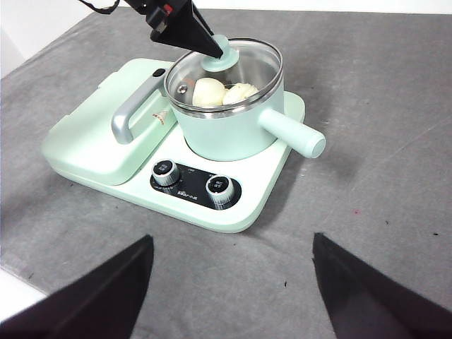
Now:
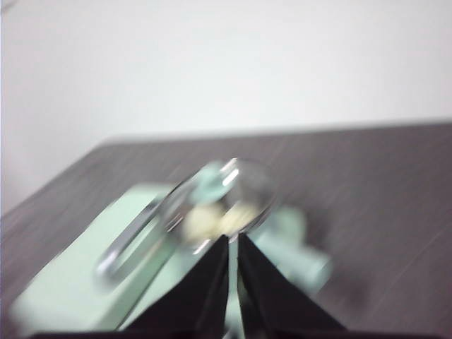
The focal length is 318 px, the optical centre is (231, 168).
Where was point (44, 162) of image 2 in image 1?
[39, 26]
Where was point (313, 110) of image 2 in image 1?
out of view
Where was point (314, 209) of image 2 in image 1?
[318, 94]
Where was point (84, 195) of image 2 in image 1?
[85, 63]
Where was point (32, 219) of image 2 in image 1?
[35, 83]
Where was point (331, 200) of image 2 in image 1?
[337, 86]
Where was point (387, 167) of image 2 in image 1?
[400, 57]
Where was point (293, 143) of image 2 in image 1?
[307, 23]
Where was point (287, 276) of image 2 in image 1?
[285, 147]
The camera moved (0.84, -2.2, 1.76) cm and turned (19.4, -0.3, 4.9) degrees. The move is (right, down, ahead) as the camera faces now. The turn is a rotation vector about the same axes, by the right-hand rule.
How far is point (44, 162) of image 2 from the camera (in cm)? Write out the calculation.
Same point in image 1: (39, 26)
Lens distortion: small
Corrected for the turn = (39, 26) rotated by (-19.4, 0.3, -4.9) degrees = (50, 157)
Disparity in x = 50 - 44 = 6 px, too small to triangulate
Estimated depth ≈ 138.1 cm
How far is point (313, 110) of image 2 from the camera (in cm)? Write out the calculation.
Same point in image 1: out of view, so can't triangulate
Estimated depth ≈ 79.9 cm
